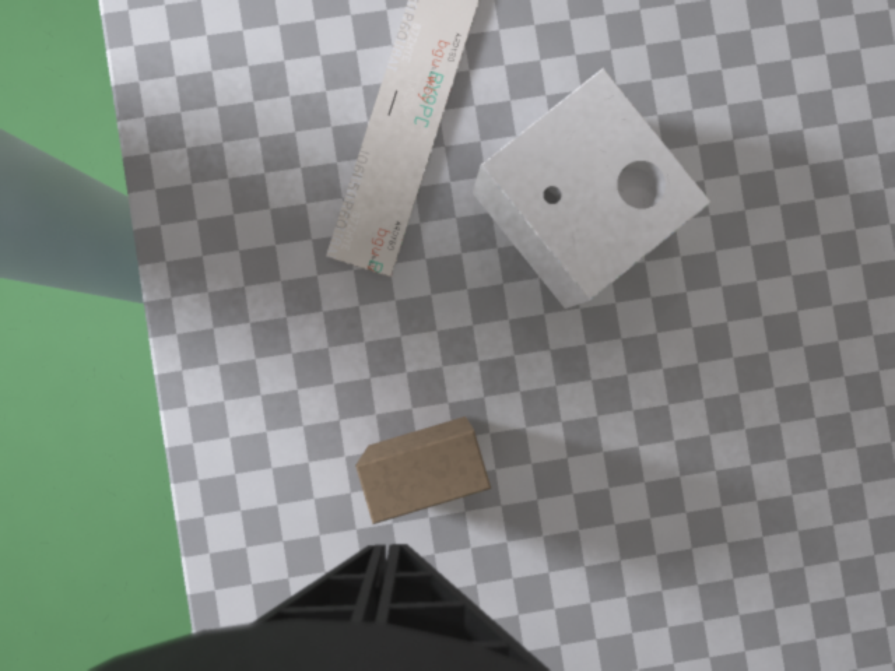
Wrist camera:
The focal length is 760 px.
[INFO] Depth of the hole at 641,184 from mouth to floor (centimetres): 1.1 cm
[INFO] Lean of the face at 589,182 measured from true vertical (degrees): 90 degrees
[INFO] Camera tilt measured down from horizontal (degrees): 88 degrees
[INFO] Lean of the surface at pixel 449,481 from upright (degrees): 90 degrees
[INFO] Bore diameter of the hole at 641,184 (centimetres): 1.8 cm
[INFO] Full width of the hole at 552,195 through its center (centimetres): 0.7 cm
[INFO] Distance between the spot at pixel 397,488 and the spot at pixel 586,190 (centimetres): 12.5 cm
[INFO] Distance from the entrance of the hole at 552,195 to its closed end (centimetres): 1.0 cm
